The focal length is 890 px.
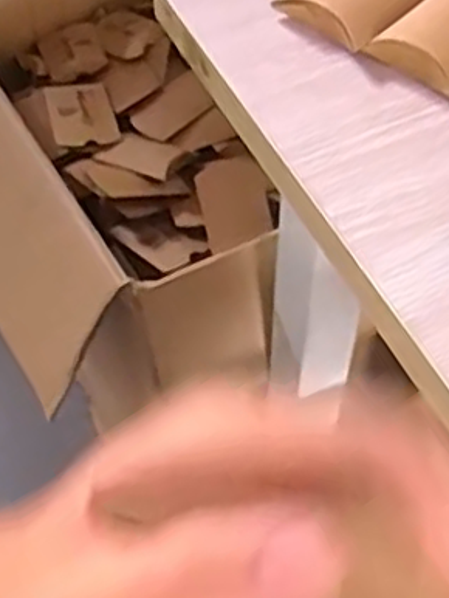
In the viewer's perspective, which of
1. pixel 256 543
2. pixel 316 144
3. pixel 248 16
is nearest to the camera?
pixel 256 543

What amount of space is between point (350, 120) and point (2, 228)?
24.18 inches

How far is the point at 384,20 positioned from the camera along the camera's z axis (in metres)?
0.436

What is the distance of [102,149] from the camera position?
0.815 metres

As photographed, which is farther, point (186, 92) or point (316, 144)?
point (186, 92)

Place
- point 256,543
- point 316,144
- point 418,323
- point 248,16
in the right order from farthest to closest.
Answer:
1. point 248,16
2. point 316,144
3. point 418,323
4. point 256,543

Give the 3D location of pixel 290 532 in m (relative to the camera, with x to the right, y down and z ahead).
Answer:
(0.012, 0.042, 0.162)

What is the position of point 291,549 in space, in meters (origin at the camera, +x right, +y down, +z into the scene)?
(0.012, 0.045, 0.161)

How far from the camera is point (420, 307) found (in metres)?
0.357

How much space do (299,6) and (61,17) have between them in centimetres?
52.0

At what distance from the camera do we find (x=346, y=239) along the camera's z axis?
373 mm

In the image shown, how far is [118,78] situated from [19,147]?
0.124m

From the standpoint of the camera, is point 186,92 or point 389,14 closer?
point 389,14

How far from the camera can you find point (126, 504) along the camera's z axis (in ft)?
0.598

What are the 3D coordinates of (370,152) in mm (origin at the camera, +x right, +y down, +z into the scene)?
(67, -67, 405)

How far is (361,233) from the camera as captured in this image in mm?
376

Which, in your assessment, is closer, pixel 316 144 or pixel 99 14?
pixel 316 144

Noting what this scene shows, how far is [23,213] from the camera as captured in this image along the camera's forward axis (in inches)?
37.53

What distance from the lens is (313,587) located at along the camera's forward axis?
0.531 feet

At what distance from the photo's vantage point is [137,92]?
854 mm

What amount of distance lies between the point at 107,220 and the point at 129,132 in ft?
0.308

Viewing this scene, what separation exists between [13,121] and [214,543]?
78.1 cm
